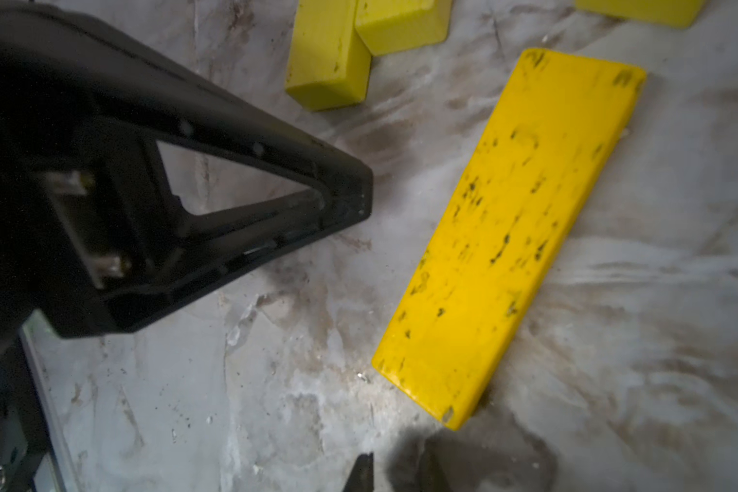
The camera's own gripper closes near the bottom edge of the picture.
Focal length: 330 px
In the wrist camera image, does the gripper need to move up or down to point straight at the deep yellow block at (508,238)?
Options: down | up
Answer: up
what's the side-to-side gap from the fingers to the deep yellow block at (508,238)
Options: right 1.1in | left 1.1in
Answer: right 1.1in
How far ahead of the fingertips, in the direction they point, is the deep yellow block at (508,238)?
Answer: 0.6in
